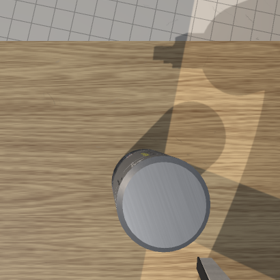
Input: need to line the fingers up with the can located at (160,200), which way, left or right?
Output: Hmm, right.
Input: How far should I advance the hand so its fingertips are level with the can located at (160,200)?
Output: Something like 13.5 centimeters.
